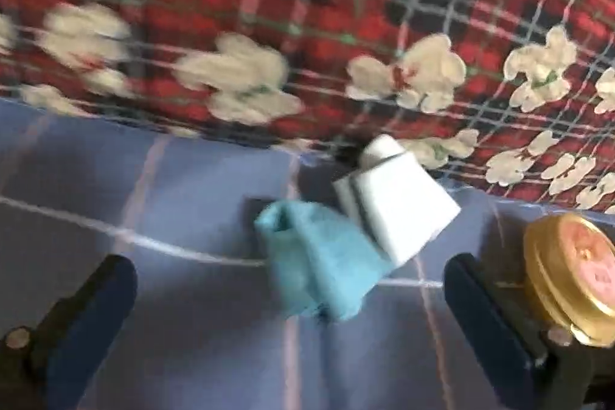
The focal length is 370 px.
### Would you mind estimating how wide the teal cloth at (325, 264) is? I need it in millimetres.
73

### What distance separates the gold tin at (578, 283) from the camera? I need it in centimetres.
17.3

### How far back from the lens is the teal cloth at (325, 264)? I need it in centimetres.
17.9

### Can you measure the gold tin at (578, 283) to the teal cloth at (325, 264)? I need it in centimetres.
17.0

